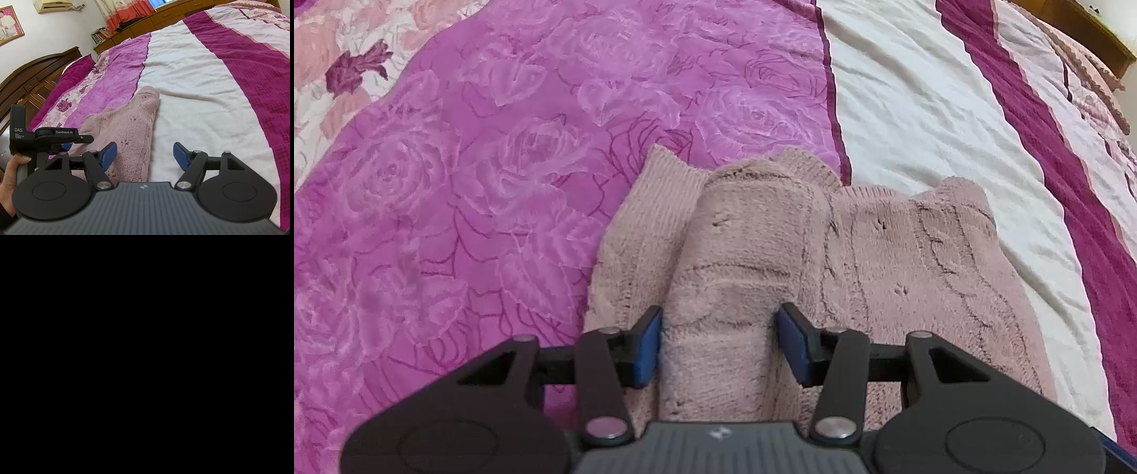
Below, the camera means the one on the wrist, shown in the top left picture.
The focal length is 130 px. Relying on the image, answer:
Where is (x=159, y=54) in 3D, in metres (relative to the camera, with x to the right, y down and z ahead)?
(0.073, -0.291, 0.615)

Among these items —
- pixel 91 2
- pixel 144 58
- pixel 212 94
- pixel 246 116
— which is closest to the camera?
pixel 246 116

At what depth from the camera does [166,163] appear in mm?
178

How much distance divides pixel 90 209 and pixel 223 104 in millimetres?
239

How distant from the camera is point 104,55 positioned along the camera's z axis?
3.832 ft

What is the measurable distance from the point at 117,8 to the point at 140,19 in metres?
0.537

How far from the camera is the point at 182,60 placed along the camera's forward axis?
1.391ft

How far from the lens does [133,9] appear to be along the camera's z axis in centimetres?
188.6

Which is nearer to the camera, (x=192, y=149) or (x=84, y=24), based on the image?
(x=192, y=149)

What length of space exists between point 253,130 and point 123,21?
2.525 meters

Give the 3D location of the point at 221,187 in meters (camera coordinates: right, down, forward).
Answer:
(0.037, 0.035, 0.049)

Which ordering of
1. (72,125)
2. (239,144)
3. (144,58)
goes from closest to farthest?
(239,144)
(72,125)
(144,58)

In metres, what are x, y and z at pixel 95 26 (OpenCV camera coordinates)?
(-1.013, -1.823, 2.254)

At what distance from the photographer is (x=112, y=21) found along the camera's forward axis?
2051mm

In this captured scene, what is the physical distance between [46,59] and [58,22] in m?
0.974

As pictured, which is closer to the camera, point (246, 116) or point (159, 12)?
point (246, 116)

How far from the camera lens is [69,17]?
5.827 feet

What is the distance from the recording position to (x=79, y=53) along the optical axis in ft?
5.908

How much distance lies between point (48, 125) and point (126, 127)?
71.2 centimetres

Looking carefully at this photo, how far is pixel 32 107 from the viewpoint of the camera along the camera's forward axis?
2.992 ft

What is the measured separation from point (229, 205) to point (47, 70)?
176.3 centimetres

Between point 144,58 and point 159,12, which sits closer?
point 144,58

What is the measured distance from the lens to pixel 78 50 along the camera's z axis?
1794 millimetres
